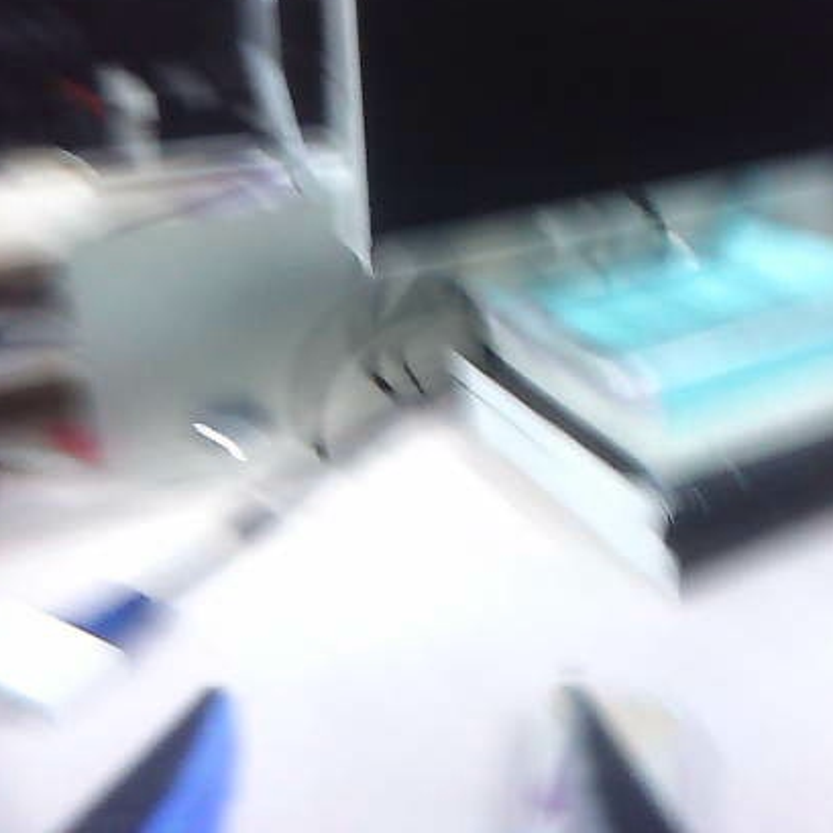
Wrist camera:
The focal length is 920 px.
1. What's the approach distance from the fingertips to the packet at (x=673, y=730)?
1. 7.5 cm 2. 31.6 cm 3. 19.6 cm 4. 12.1 cm
3. 19.6 cm
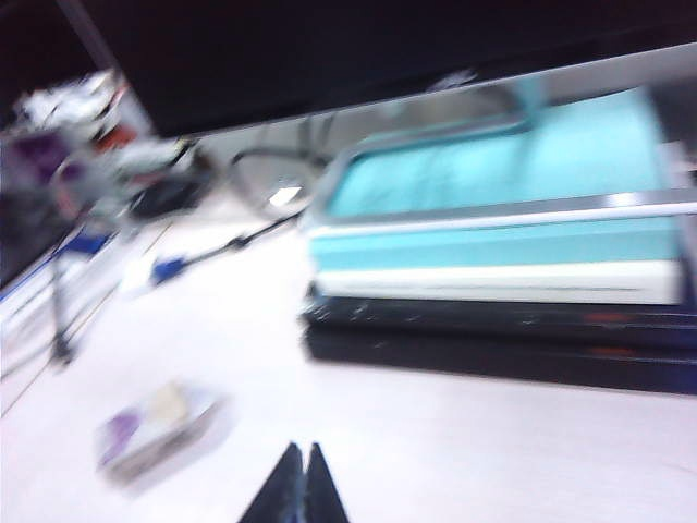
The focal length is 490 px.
2. What's the approach distance from the fingertips to the packet at (x=157, y=429)?
1. 19.8 cm 2. 31.3 cm 3. 12.6 cm
1. 19.8 cm
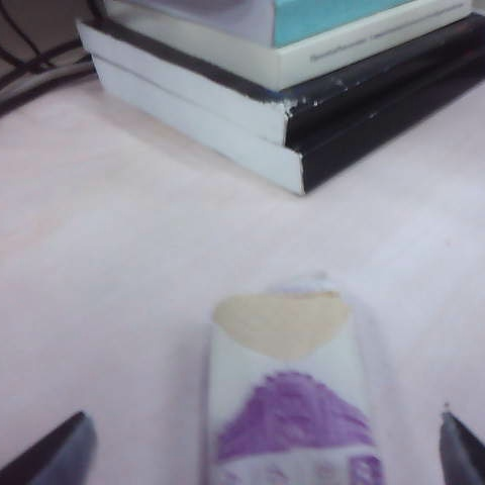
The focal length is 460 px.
3. What's the approach distance from the fingertips to the packet?
1. 5.4 cm 2. 3.5 cm
2. 3.5 cm
